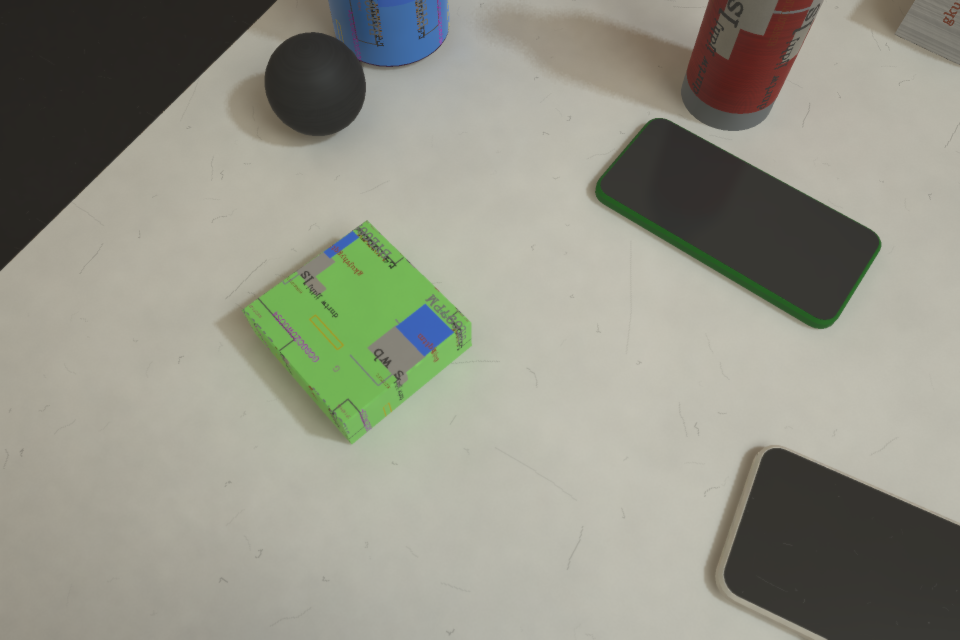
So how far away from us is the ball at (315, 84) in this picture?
About 0.416 m.
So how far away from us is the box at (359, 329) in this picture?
About 0.372 m.
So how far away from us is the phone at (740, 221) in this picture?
About 0.424 m.
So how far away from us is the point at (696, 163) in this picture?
About 0.442 m.
